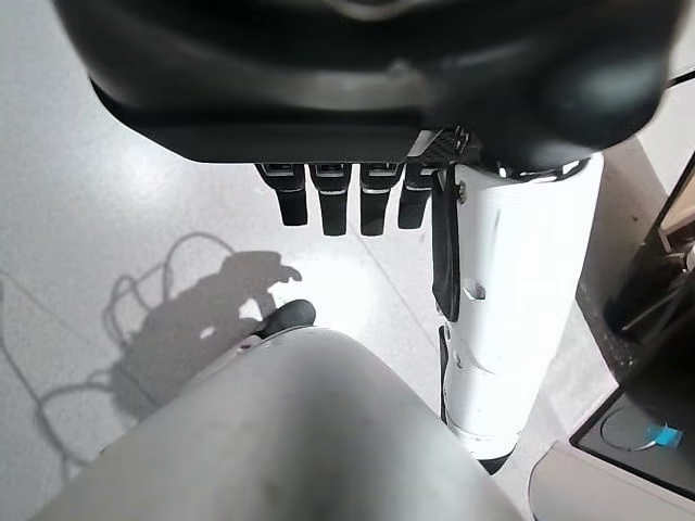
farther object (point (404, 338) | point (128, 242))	point (404, 338)
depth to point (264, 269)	581 millimeters
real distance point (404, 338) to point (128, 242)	470 millimeters
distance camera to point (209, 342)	553 millimeters
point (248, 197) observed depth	584 millimeters
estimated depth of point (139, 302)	535 millimeters
